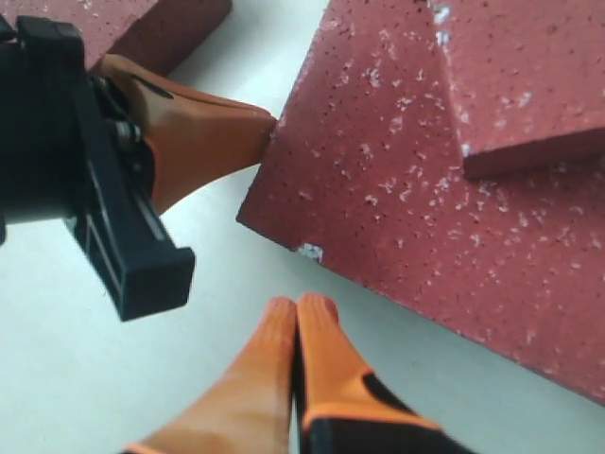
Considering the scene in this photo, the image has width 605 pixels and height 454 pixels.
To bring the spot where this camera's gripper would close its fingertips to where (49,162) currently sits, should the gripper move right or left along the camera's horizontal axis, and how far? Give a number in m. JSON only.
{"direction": "left", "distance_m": 0.071}

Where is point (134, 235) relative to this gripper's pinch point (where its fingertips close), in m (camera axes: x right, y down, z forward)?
(-0.044, -0.024, 0.004)

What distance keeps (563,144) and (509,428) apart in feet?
0.46

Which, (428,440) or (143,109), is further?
(143,109)

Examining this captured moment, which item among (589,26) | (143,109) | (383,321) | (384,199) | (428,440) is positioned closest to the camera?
(428,440)

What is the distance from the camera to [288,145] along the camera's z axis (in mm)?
205

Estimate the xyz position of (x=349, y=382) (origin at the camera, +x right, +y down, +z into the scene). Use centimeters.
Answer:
(0.8, 2.9, 7.8)

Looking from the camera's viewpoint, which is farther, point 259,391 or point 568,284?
point 568,284

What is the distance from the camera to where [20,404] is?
0.30m

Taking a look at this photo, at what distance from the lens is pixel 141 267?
11.9 centimetres

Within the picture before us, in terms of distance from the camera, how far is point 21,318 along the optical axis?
1.003 ft

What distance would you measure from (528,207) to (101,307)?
0.24 m

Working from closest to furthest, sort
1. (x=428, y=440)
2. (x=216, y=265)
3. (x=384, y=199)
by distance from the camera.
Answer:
(x=428, y=440)
(x=384, y=199)
(x=216, y=265)

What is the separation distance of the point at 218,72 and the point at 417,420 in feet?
0.80

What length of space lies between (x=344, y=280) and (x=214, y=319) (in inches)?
3.10

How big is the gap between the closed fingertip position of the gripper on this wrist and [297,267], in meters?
0.13

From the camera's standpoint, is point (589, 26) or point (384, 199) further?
point (384, 199)

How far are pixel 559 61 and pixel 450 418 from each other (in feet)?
0.54

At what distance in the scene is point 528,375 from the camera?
0.21 m

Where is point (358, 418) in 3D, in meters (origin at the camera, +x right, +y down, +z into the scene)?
(0.008, 0.030, 0.067)

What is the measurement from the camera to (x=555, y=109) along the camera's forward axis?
0.13 m

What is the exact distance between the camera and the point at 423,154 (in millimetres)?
185

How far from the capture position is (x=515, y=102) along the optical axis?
132 mm

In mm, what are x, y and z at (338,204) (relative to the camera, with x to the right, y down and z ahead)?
(16, -1, 196)

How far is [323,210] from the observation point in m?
0.20

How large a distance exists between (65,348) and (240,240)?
135mm

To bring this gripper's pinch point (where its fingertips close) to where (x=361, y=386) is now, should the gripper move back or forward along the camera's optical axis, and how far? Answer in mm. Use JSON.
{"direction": "back", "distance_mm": 43}
